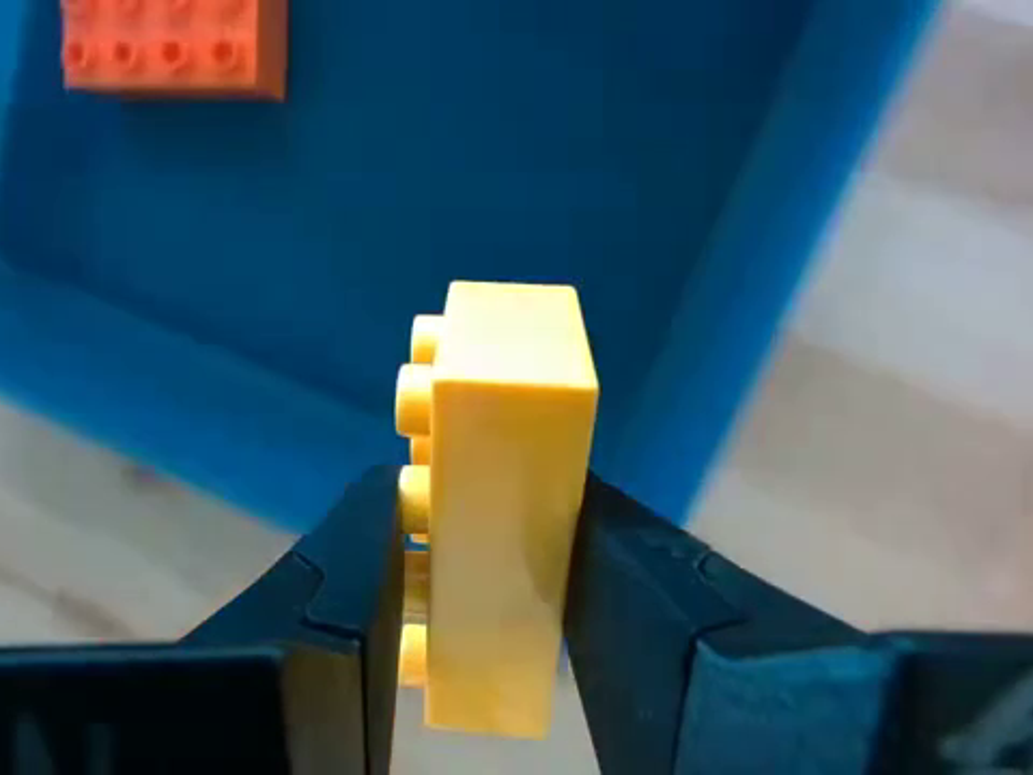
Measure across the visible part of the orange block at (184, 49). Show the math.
True size ~ 6.7 cm
Opposite edges: (63, 49), (285, 49)
Apparent size = 285 - 63 = 222 px
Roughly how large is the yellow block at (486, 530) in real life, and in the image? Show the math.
True size ~ 6.8 cm
Opposite edges: (471, 730), (506, 284)
Apparent size = sqrt((506 - 471)**2 + (730 - 284)**2) = 447 px
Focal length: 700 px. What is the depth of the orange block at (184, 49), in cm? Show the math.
Distance = focal length * true size / apparent size = 700 * 6.7 / 222 = 21.1 cm
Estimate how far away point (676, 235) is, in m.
0.194
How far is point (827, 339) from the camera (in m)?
0.191
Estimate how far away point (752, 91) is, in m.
0.183
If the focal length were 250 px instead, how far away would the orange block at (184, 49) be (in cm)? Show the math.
Distance = focal length * true size / apparent size = 250 * 6.7 / 222 = 7.5 cm
